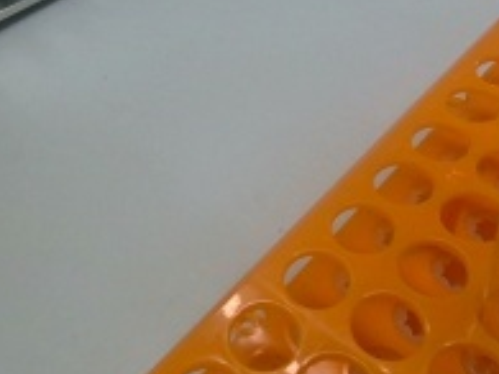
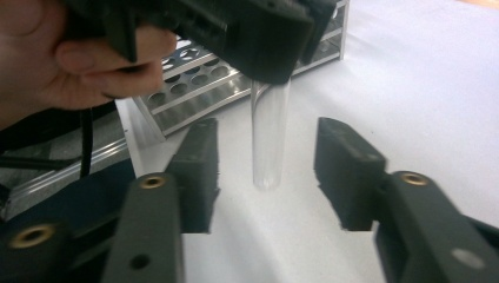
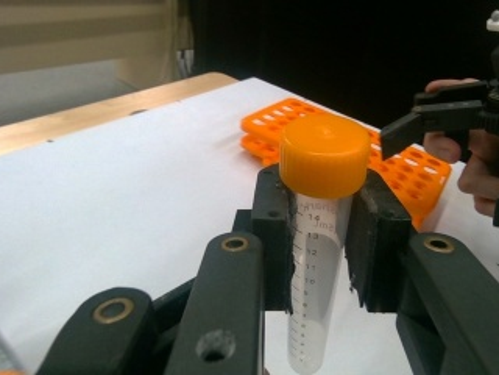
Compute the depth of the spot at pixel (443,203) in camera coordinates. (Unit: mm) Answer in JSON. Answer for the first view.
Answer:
{"result_mm": 173}
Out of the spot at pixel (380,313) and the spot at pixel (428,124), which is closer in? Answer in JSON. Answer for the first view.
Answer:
{"result": "spot at pixel (380,313)"}
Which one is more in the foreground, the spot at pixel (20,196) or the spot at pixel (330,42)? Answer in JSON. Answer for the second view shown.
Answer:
{"result": "spot at pixel (330,42)"}
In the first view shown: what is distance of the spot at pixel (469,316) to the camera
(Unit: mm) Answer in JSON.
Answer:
{"result_mm": 148}
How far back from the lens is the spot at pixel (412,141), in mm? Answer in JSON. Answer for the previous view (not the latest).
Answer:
{"result_mm": 223}
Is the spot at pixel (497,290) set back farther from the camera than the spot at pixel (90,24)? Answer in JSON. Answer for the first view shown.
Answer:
{"result": false}
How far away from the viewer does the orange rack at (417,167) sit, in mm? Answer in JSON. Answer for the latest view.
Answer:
{"result_mm": 376}
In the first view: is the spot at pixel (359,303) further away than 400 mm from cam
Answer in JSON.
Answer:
{"result": false}
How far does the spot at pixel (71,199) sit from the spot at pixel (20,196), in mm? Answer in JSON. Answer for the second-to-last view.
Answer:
{"result_mm": 1195}
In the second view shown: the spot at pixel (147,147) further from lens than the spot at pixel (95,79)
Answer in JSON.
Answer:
{"result": true}
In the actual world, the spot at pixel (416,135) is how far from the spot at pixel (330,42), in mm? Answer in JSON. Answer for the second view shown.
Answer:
{"result_mm": 149}
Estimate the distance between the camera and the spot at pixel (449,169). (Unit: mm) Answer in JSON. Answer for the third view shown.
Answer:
{"result_mm": 382}
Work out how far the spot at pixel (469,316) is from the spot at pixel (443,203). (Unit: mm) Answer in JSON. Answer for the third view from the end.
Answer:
{"result_mm": 37}
